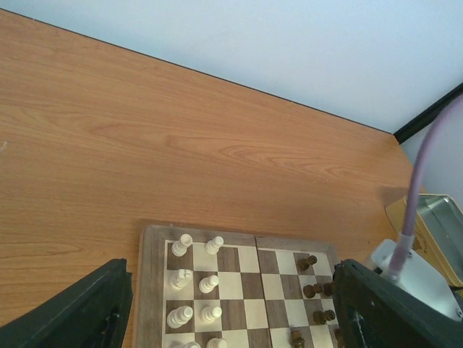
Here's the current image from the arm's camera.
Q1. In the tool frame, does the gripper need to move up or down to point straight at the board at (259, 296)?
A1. down

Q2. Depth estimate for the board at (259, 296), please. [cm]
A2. 33.2 centimeters

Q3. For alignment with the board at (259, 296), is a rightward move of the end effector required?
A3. yes

